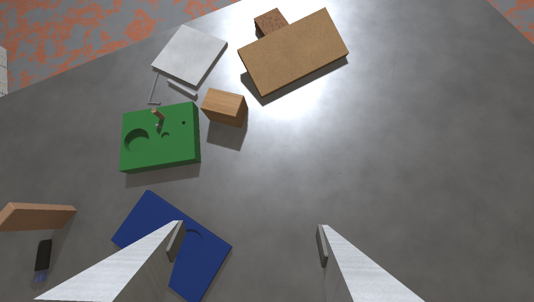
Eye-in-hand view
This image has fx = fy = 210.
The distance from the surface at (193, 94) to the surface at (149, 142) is 10.9 cm.
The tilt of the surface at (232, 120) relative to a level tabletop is 90°.
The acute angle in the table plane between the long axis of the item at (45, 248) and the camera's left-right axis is 81°.
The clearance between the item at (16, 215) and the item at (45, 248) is 1.8 cm.
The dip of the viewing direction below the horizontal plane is 72°.
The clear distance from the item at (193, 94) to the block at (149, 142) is 1.8 cm.
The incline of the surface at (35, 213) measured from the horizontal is 90°.
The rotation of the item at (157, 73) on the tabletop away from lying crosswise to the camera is 83°.
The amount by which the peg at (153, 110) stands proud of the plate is 2.4 cm.
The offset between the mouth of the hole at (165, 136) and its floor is 0.4 cm.
